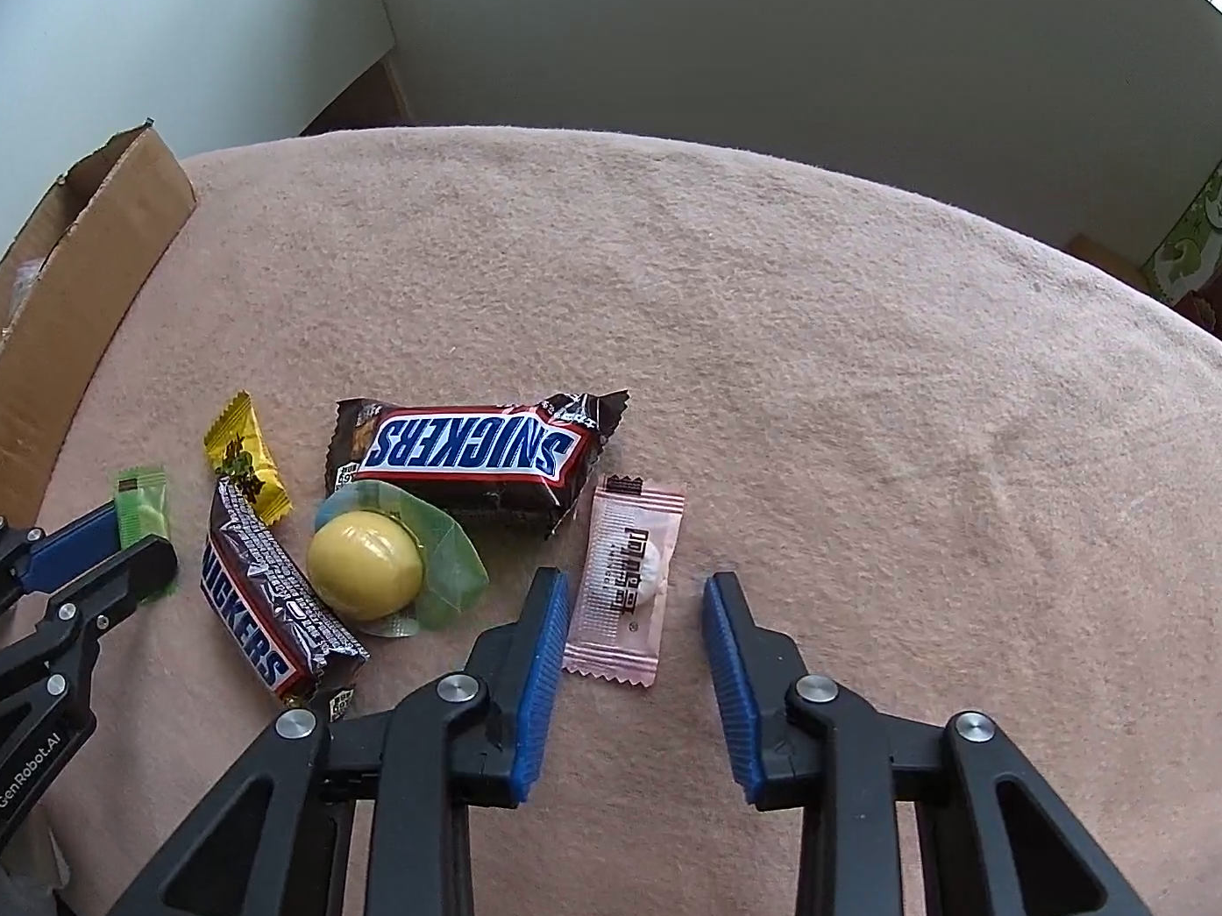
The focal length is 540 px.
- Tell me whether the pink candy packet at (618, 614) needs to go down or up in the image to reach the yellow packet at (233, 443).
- up
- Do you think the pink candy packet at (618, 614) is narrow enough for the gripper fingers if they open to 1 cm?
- no
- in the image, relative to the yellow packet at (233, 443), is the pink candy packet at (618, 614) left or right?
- right
